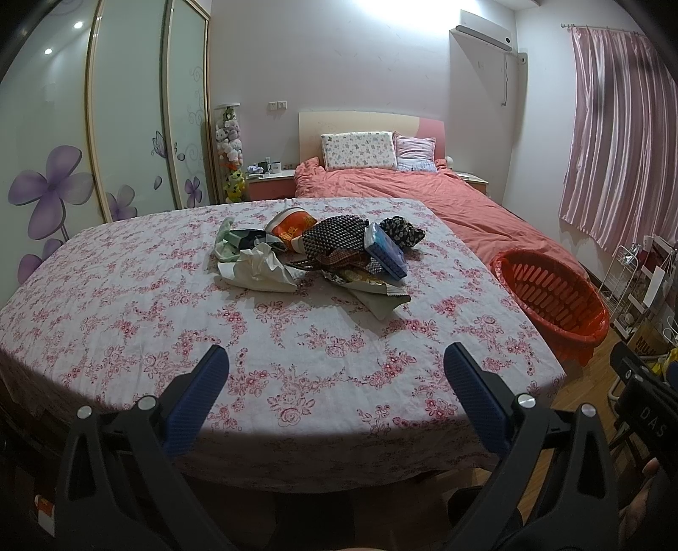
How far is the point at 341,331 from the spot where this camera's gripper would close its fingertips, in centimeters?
15.0

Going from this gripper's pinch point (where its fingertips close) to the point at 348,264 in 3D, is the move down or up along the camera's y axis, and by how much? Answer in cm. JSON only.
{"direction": "up", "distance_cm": 5.1}

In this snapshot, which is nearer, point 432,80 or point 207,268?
point 207,268

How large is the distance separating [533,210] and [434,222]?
111.66 inches

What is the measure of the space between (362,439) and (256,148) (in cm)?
255.2

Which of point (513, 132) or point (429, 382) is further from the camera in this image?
point (513, 132)

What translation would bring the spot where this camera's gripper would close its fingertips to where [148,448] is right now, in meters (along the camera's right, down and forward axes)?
(-0.052, 0.012, -0.085)

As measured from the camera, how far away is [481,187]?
2336 millimetres

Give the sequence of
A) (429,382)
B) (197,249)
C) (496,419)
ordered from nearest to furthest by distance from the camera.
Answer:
(496,419) → (429,382) → (197,249)

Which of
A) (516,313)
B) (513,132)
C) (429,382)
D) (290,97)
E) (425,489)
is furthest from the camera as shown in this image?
(513,132)

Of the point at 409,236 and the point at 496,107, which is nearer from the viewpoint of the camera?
the point at 409,236

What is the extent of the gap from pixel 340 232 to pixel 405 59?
2.655 m

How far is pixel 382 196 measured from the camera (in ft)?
5.069

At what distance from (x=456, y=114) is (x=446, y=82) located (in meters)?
0.379

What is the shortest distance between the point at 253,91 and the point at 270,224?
227.7 centimetres

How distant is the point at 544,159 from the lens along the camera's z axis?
6.564ft

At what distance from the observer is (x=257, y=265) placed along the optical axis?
329 mm

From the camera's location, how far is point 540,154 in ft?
6.725

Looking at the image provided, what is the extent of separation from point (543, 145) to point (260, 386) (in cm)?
334.1

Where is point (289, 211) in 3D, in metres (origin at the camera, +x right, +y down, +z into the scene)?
(-0.084, -0.114, 0.439)

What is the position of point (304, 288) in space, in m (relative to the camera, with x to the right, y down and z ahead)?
(-0.044, 0.015, 0.340)

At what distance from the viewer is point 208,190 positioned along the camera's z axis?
2.099 metres

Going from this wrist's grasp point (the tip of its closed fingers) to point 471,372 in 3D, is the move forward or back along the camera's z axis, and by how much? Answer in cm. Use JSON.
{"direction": "back", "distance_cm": 4.3}

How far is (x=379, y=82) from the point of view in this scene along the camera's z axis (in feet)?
6.502

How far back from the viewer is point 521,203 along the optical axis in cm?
253.7

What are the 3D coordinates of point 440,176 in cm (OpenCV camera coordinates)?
(91.3, -88.7, 207.3)

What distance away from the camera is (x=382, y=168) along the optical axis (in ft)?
7.077
